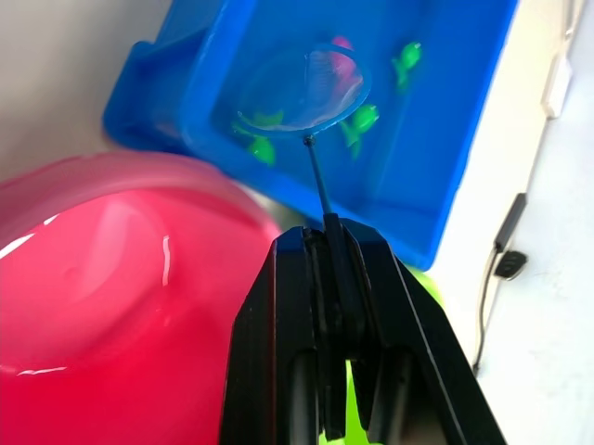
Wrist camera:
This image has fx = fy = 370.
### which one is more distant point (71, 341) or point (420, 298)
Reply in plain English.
Of point (71, 341) and point (420, 298), the one sitting further away is point (71, 341).

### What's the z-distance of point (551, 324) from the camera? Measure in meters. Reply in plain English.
Relative to the camera, point (551, 324) sits at a depth of 0.559 meters.

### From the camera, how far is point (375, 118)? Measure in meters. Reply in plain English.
Measured from the camera, point (375, 118) is 0.254 meters away.

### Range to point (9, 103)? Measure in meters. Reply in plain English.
The scene depth at point (9, 103) is 0.123 meters.

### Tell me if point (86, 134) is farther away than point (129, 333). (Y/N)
N

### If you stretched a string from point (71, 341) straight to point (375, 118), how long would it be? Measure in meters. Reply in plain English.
Taking depth into account, point (71, 341) and point (375, 118) are 0.219 meters apart.

